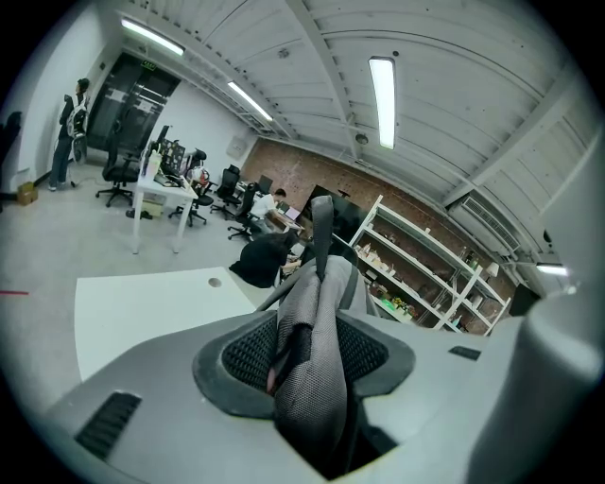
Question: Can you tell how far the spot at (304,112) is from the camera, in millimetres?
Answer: Approx. 2355 mm.

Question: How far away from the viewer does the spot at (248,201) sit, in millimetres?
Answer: Approx. 2429 mm.

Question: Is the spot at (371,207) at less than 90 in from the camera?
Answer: No.

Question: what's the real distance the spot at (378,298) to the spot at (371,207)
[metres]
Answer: Approx. 1.789 m.

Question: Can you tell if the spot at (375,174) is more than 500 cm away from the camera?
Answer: No.

